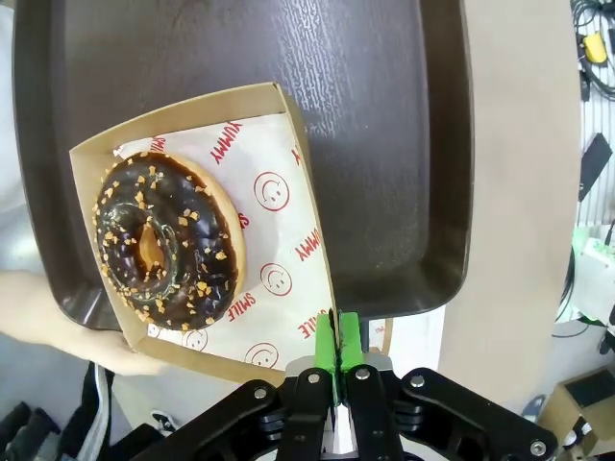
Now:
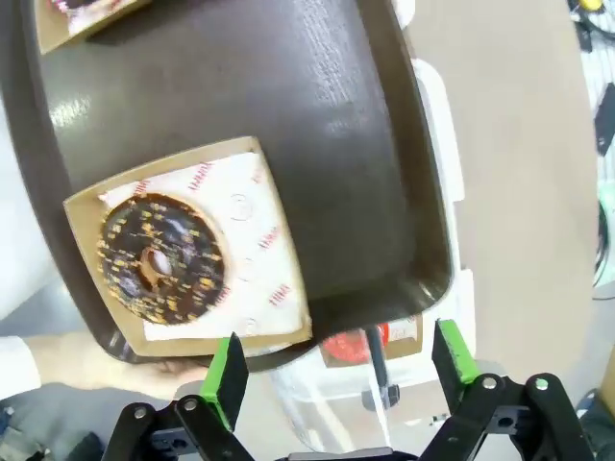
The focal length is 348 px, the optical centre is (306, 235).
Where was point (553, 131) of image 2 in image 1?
[545, 168]
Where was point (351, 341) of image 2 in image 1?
hidden
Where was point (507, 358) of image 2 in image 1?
[466, 379]
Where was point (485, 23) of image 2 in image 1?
[502, 55]
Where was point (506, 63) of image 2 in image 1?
[514, 97]
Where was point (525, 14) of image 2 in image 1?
[539, 55]
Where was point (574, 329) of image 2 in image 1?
[532, 360]
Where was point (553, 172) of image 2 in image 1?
[537, 206]
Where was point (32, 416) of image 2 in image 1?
out of view
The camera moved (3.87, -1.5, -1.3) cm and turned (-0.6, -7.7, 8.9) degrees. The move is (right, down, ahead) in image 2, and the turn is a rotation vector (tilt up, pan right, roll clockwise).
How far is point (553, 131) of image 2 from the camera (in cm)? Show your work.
In image 1: (545, 168)
Lens distortion: too large to triangulate
Depth: about 37.4 cm
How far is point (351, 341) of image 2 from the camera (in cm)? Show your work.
In image 1: hidden, so can't triangulate
Depth: about 45.7 cm
